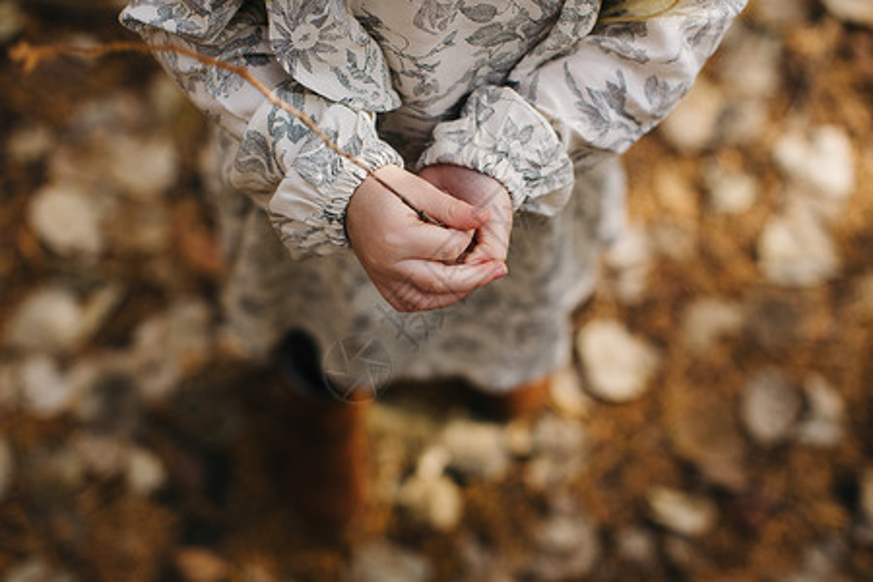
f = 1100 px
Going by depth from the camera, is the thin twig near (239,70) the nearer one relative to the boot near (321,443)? Yep.
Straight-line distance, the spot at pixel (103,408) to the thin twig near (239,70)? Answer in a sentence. Taking depth into account, the spot at pixel (103,408) and the thin twig near (239,70) are 52.9 centimeters apart.
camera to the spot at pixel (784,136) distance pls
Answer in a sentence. The image puts the spot at pixel (784,136) at a depth of 110.4 centimeters.
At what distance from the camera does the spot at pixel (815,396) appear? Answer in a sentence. The distance between the lens and the spot at pixel (815,396) is 100.1 centimeters.
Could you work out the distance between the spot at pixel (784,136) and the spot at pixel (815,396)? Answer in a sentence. The spot at pixel (784,136) and the spot at pixel (815,396) are 27.2 centimeters apart.
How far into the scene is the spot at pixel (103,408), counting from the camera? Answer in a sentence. Along the camera's viewing axis, the spot at pixel (103,408) is 98.8 centimeters out.
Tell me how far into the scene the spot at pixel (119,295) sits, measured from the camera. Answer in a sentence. Along the camera's viewing axis, the spot at pixel (119,295) is 103.3 centimeters out.
